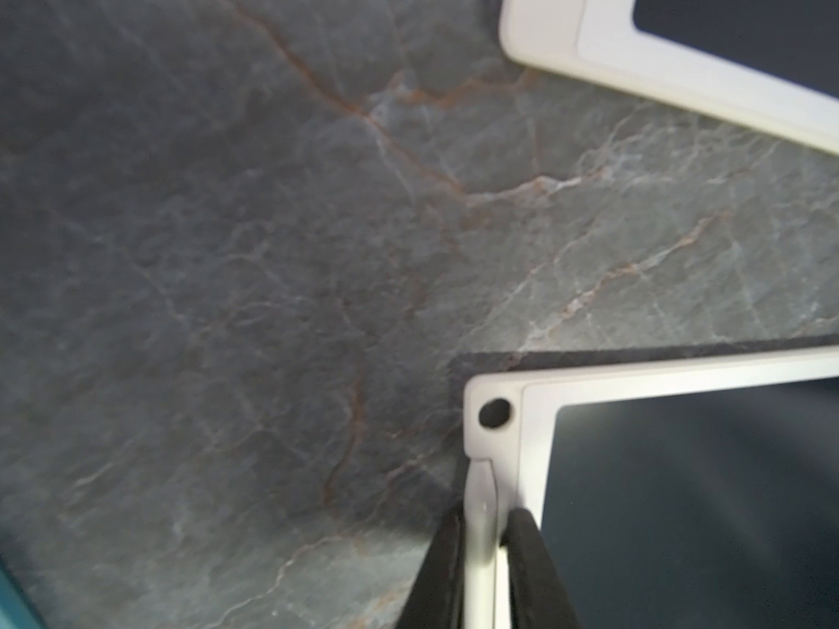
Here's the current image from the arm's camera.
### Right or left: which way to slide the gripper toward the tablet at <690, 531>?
The tablet at <690, 531>? right.

